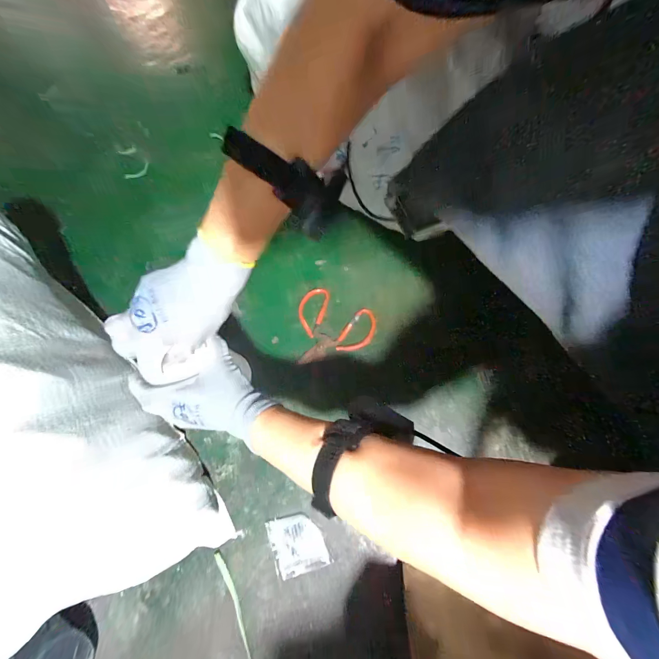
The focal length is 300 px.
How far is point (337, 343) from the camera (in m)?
0.55
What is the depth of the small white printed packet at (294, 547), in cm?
44.5
